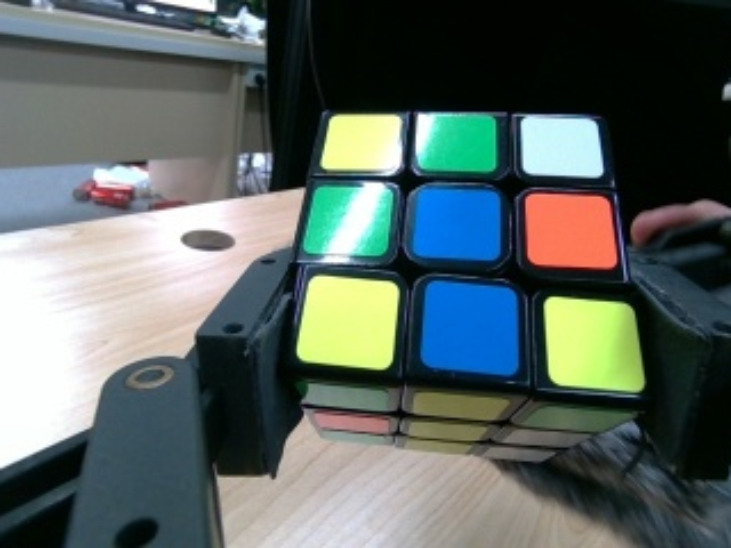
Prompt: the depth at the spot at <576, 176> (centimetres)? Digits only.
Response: 9

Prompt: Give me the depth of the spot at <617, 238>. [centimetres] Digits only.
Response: 9

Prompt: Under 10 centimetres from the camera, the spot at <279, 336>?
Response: yes

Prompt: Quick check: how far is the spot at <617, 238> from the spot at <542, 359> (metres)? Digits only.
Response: 0.03

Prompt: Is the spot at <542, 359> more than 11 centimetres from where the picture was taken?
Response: no

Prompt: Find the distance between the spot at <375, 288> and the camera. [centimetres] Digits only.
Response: 9

